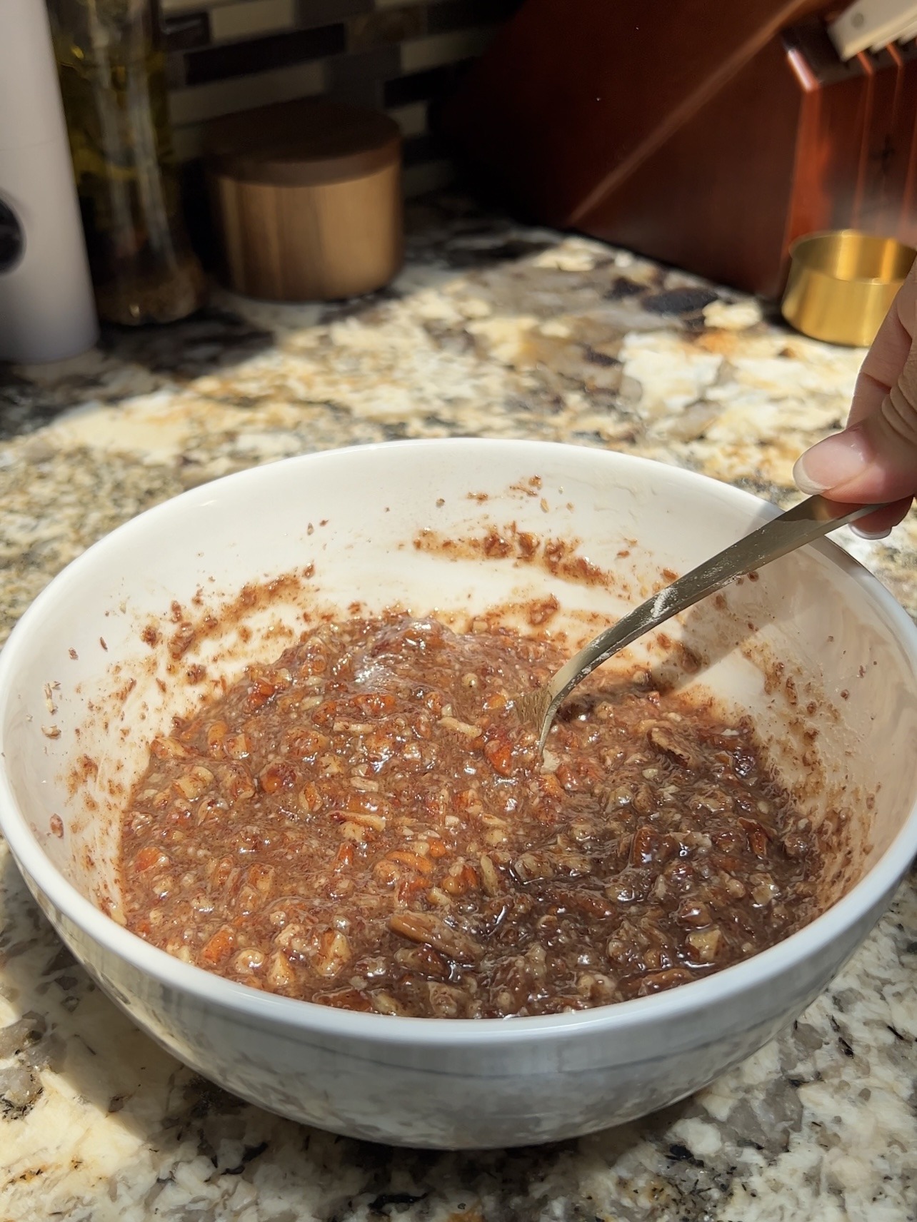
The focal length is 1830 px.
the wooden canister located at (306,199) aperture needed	9 centimetres
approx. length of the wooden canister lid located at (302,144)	9 centimetres
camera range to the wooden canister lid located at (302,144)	84 centimetres
